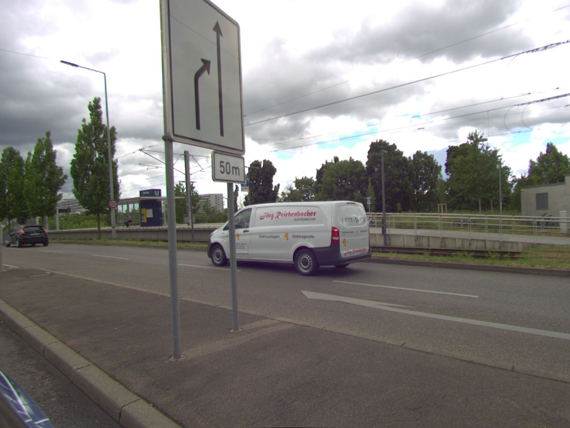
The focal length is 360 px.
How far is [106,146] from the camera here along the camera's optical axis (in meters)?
26.6

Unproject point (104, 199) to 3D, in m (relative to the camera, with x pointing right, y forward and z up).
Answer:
(-12.98, 25.96, 0.97)

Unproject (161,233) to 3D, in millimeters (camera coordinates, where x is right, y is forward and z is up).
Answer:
(-10509, 30783, -1653)

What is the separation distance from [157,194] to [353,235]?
30.4 m

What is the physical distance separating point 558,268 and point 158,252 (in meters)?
14.9

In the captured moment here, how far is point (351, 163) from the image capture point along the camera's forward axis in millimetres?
46382

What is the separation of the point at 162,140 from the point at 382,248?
642cm

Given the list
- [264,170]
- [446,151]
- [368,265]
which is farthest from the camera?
[264,170]

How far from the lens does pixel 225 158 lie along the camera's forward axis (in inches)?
164

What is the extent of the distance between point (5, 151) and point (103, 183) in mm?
24671

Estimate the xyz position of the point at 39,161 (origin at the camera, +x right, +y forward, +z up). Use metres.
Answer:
(-22.28, 32.94, 4.64)

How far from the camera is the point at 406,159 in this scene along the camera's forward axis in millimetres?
44056

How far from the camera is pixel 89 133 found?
26224mm

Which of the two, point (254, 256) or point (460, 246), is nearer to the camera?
point (254, 256)

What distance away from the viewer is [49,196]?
33.1 m

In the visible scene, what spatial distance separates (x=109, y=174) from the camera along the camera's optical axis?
86.4 feet

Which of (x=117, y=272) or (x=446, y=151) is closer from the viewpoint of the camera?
(x=117, y=272)

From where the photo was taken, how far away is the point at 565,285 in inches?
273

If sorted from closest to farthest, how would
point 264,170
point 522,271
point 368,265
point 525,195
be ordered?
point 368,265
point 522,271
point 525,195
point 264,170

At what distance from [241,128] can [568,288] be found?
22.4 ft

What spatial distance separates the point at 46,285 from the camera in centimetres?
762

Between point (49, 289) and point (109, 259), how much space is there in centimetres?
708

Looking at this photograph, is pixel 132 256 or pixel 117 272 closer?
pixel 117 272
